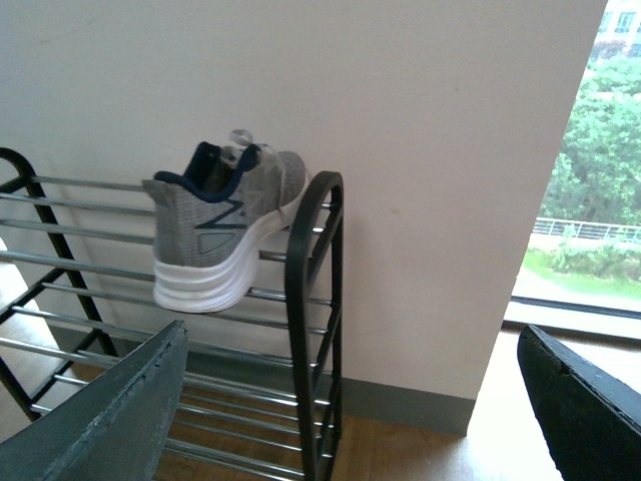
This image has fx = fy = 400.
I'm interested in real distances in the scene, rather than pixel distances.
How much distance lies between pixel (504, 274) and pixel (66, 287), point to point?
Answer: Approximately 28 inches
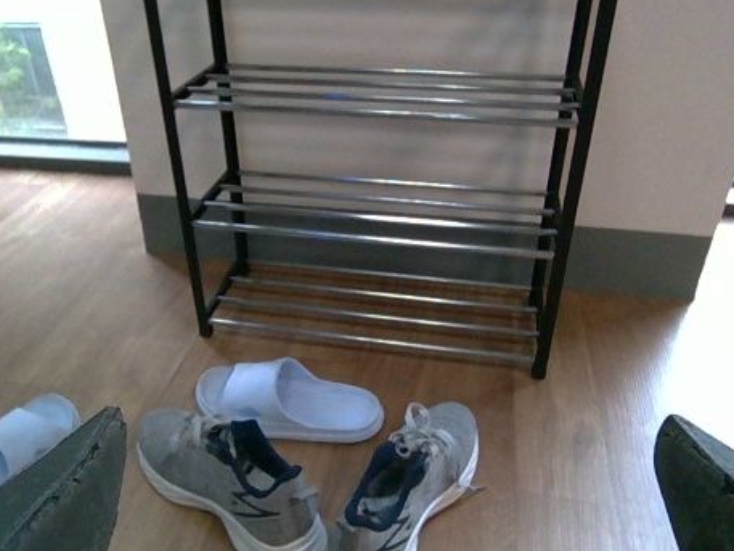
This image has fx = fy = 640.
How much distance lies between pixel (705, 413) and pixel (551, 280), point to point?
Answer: Approximately 11 inches
